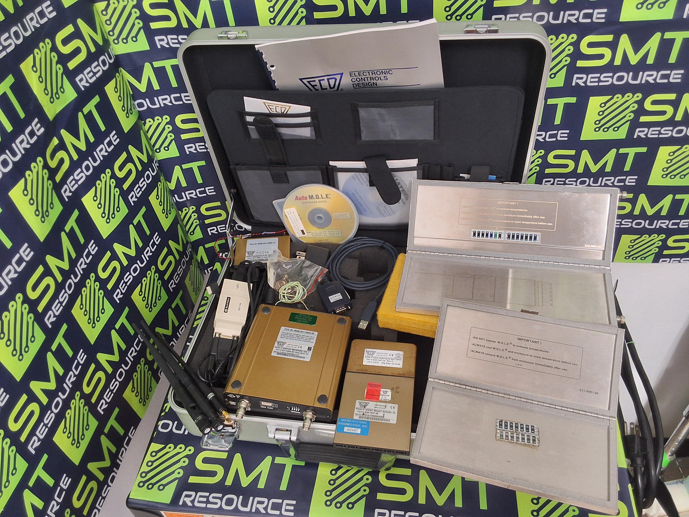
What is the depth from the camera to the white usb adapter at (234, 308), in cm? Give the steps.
Opposite edges: (238, 280), (226, 338)
Actual size across the line of sight ≈ 8.1 cm
Apparent size = √((238 - 226)² + (338 - 280)²) = 59 px
Focal length ≈ 560 px
Depth = focal length × actual size / apparent size = 560 × 8.1 / 59 = 76.9 cm
